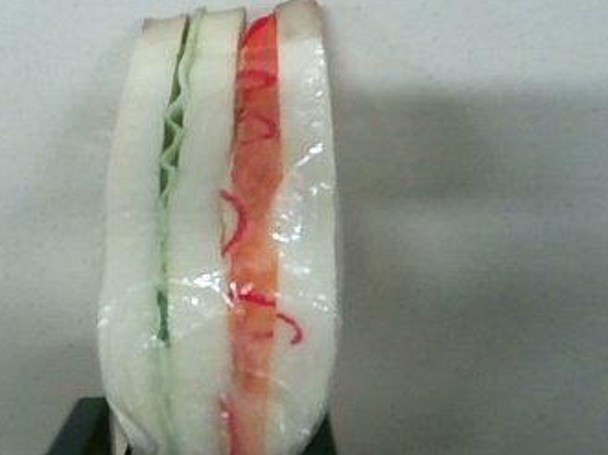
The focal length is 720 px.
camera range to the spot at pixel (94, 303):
21.1 centimetres
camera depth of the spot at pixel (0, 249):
20.5 centimetres
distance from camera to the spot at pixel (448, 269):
20.8 centimetres
